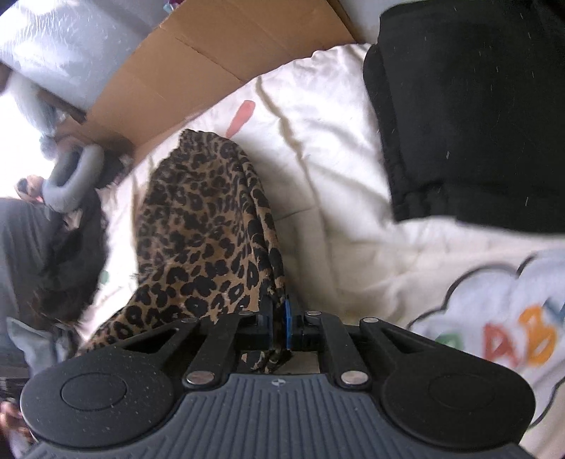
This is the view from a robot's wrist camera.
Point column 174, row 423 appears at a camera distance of 0.039 m.
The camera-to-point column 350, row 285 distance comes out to 0.202 m.
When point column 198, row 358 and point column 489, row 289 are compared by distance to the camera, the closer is point column 198, row 358.
